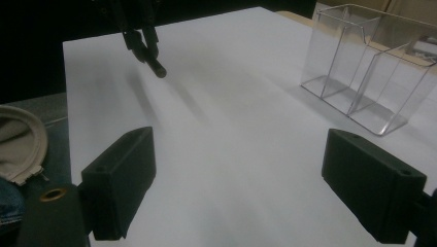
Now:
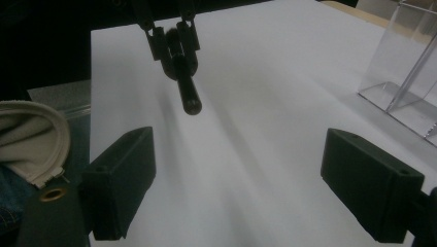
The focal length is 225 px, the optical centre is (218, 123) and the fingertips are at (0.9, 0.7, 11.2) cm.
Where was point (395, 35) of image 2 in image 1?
[321, 34]
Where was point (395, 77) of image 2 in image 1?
[325, 69]
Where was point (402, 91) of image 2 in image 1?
[329, 79]
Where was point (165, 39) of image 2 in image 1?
[135, 35]
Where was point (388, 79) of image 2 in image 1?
[323, 73]
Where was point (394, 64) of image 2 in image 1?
[325, 59]
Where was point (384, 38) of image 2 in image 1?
[314, 37]
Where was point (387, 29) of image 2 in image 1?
[314, 28]
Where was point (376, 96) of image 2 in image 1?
[315, 87]
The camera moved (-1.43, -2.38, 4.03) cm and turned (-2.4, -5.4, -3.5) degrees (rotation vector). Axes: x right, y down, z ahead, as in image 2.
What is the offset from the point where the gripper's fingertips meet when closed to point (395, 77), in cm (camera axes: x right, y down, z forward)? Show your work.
Match in image 1: (325, 69)
Lens distortion: small
Without the rotation = (325, 69) rotated by (2.4, 5.4, 3.5) degrees = (357, 64)
Parallax in x = 357 - 395 = -38 px
Pixels from centre = 357 - 218 = 139 px
Depth = (focal length × move right - pixels from centre × move ahead) / parallax = (225 × (-1.43) - 139 × 4.03) / (-38) = (-321.75 - 560.17) / (-38) = -881.92 / (-38) = 23.2 cm
Right of the camera ≈ 18.5 cm
Down from the camera ≈ -4.8 cm
From the fingertips = (right, down, depth) - fingertips = (18.5, -4.8, 23.2) - (0.9, 0.7, 11.2) = (17.6, -5.5, 12.0) cm
Between the fingers? no
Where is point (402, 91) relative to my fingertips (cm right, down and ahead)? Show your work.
Match in image 1: (329, 79)
Lens distortion: small
Without the rotation = (329, 79) rotated by (2.4, 5.4, 3.5) degrees = (361, 74)
Parallax in x = 361 - 402 = -41 px
Pixels from centre = 361 - 218 = 143 px
Depth = (focal length × move right - pixels from centre × move ahead) / parallax = (225 × (-1.43) - 143 × 4.03) / (-41) = (-321.75 - 576.29) / (-41) = -898.04 / (-41) = 21.9 cm
Right of the camera ≈ 18.2 cm
Down from the camera ≈ -3.2 cm
From the fingertips = (right, down, depth) - fingertips = (18.2, -3.2, 21.9) - (0.9, 0.7, 11.2) = (17.3, -3.9, 10.7) cm
Between the fingers? no
